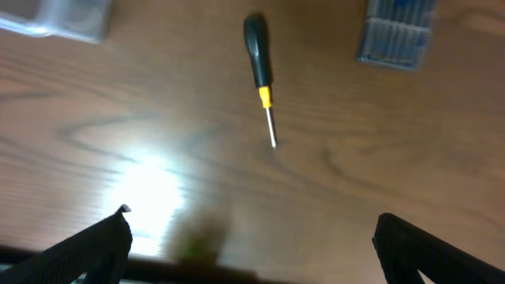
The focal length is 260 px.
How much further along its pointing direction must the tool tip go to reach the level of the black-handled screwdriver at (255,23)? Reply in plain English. That'd be 0.232 metres.
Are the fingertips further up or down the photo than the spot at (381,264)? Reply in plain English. The fingertips are further up in the photo.
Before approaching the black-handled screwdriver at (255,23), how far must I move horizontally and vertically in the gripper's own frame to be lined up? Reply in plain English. The gripper should go 0.004 metres to the right and 0.072 metres up.
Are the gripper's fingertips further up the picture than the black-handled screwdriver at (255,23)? No.
